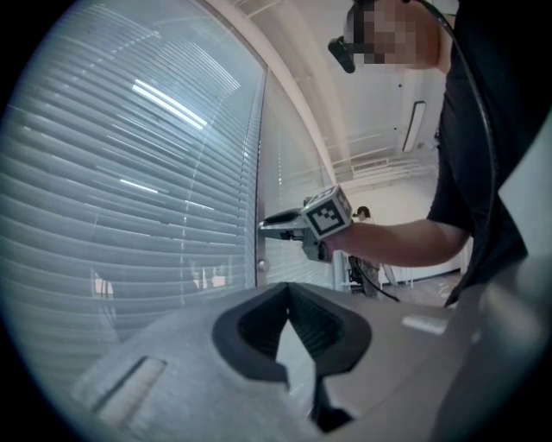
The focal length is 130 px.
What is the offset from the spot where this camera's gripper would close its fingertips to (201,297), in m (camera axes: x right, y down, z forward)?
(-0.146, 0.091, 0.086)

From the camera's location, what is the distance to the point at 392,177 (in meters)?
2.356

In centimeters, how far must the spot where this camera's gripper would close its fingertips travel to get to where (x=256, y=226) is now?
22.8

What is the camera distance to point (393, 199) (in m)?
2.587

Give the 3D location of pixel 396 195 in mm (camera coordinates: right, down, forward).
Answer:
(2982, -574, 2570)

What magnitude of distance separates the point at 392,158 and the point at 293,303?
3821mm

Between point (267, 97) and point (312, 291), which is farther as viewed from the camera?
point (267, 97)

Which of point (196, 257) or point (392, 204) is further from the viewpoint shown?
point (392, 204)

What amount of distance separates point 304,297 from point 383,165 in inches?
141.92

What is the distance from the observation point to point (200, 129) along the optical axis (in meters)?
0.236

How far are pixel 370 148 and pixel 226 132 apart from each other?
132.33 inches

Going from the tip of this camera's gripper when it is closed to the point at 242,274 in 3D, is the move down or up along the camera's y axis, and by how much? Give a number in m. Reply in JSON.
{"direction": "down", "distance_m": 0.078}

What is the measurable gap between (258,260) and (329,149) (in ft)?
10.323

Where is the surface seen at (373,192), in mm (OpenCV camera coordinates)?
(2501, -660, 2895)

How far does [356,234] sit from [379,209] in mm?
3452

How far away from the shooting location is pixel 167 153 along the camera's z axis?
17.7 cm

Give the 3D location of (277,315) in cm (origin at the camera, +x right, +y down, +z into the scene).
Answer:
(0.0, 6.9, 8.0)

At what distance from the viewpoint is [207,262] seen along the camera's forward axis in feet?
0.724

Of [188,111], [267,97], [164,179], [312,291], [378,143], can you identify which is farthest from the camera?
[378,143]

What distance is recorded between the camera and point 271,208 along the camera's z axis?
42.1cm

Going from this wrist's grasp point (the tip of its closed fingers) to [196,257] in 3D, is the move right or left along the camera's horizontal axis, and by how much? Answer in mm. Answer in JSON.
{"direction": "left", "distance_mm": 153}

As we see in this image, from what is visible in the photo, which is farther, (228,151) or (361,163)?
(361,163)

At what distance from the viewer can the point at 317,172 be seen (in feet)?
4.032

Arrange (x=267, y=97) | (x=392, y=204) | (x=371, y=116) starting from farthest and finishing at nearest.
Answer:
(x=392, y=204), (x=371, y=116), (x=267, y=97)

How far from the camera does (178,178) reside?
0.195 meters

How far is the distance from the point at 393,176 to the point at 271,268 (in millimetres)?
3507

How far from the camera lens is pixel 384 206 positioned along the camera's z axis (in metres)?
2.681
